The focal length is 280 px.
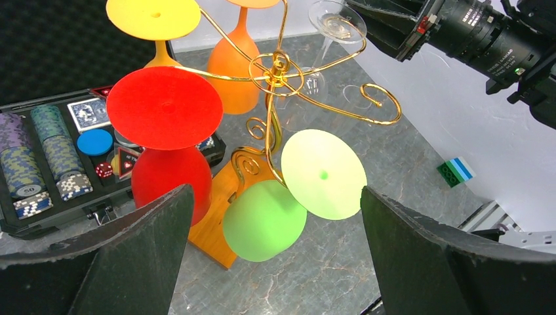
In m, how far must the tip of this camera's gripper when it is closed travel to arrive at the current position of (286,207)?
0.116

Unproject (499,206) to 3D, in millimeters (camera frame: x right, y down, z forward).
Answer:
(577, 127, 746)

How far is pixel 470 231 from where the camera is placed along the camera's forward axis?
26.34 inches

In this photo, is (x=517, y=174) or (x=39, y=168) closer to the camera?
(x=39, y=168)

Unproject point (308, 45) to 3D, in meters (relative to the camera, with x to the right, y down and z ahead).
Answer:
(0.081, -0.354, 0.885)

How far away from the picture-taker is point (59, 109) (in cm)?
47.3

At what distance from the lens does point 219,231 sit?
48.1 centimetres

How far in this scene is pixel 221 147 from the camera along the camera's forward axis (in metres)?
0.531

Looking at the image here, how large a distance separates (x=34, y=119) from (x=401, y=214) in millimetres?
564

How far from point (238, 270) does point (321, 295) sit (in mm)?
152

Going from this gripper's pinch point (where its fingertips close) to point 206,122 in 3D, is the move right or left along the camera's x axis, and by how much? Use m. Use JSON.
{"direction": "left", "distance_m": 0.051}

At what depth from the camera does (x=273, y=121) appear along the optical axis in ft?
1.049

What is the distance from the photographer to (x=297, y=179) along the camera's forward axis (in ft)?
0.674

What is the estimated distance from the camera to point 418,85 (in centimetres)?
81.7

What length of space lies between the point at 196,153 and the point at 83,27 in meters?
0.422

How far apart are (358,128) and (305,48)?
314mm

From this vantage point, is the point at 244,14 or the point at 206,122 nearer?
the point at 206,122

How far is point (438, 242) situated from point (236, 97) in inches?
13.66

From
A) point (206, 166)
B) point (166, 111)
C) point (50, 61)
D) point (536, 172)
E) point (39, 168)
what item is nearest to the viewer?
point (166, 111)

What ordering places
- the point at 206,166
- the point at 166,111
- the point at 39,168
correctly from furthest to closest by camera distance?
1. the point at 39,168
2. the point at 206,166
3. the point at 166,111

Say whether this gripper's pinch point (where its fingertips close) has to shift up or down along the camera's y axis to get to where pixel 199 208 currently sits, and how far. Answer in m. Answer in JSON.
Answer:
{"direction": "down", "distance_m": 0.032}

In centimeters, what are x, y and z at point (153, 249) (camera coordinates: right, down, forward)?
(-4.6, 3.2, 10.0)

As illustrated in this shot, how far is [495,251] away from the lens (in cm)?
6.8

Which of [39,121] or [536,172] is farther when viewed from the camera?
[536,172]

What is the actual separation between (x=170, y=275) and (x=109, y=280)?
0.148 feet

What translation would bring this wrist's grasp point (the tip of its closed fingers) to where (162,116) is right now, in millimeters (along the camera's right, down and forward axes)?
(-80, -47, 42)

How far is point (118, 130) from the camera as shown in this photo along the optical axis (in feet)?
0.577
